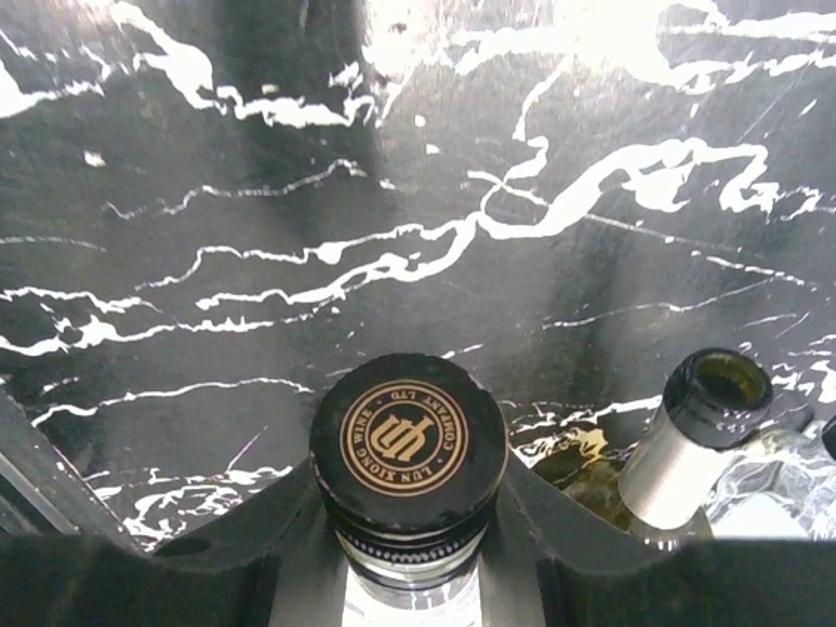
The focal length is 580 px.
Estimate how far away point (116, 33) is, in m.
0.112
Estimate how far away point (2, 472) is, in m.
0.201
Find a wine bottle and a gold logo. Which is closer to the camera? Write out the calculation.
Wine bottle: pixel (796, 485), depth ≈ 27.9 cm
Gold logo: pixel (405, 433), depth ≈ 9.2 cm
Comparison: 9.2 < 27.9
Answer: gold logo
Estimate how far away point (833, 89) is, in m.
0.158
